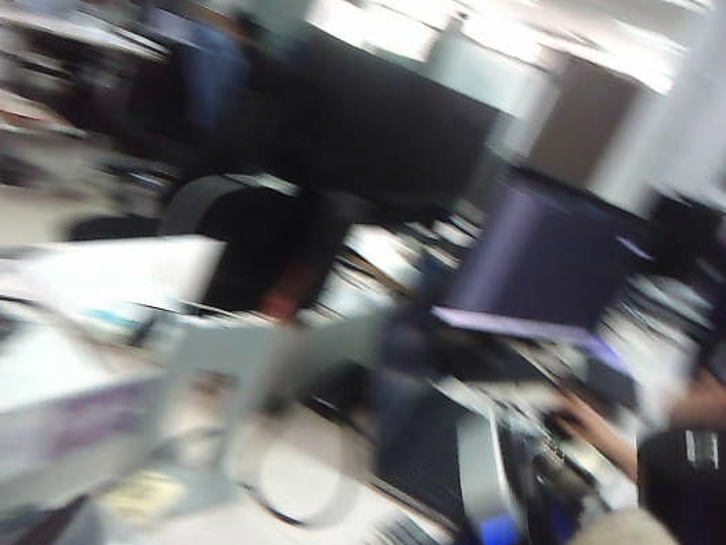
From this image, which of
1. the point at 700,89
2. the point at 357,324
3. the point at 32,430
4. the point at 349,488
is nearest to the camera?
the point at 32,430

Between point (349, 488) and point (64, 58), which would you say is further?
point (64, 58)

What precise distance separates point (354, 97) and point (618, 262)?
0.806 metres

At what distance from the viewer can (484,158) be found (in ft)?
4.083

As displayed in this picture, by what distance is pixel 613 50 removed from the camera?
4.177 metres

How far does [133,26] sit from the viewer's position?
3.019 meters

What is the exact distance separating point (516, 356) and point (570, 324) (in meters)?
0.197

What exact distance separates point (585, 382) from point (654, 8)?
3.430m

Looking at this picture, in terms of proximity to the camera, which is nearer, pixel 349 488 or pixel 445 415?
pixel 349 488

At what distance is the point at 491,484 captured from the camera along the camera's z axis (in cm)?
30.6

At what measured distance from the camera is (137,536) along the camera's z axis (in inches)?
28.78

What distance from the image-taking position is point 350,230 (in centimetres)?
104.7

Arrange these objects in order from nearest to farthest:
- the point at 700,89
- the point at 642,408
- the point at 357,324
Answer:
the point at 357,324
the point at 642,408
the point at 700,89

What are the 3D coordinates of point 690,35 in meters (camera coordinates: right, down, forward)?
(2.087, -1.512, 3.870)

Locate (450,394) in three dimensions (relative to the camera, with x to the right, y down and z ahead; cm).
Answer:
(18.5, 26.0, 133.3)

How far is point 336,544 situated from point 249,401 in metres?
0.214

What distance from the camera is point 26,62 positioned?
2874mm

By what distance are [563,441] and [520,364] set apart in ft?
1.328

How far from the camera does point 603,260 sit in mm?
1454

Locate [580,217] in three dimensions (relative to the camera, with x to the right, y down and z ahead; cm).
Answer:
(46.6, -11.7, 132.2)

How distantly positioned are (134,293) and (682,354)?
1.916m

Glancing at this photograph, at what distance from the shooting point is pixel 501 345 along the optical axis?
1.711 metres
